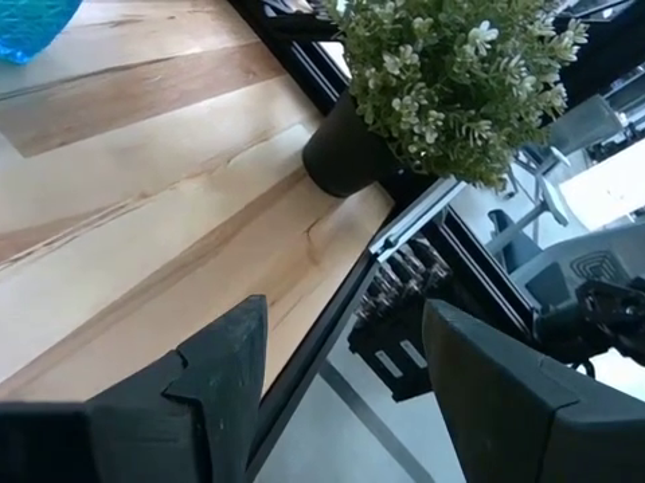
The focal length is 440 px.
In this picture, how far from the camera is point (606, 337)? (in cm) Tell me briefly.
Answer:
The range from the camera to point (606, 337) is 46.3 centimeters.
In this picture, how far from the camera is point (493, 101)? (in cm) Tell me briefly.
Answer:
The range from the camera to point (493, 101) is 28.3 centimeters.
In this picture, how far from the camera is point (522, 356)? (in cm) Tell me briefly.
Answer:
The range from the camera to point (522, 356) is 7.6 centimeters.
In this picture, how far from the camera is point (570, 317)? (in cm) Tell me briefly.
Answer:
The range from the camera to point (570, 317) is 48.8 centimeters.
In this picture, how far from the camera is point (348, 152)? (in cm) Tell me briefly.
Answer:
The range from the camera to point (348, 152) is 36.0 centimeters.
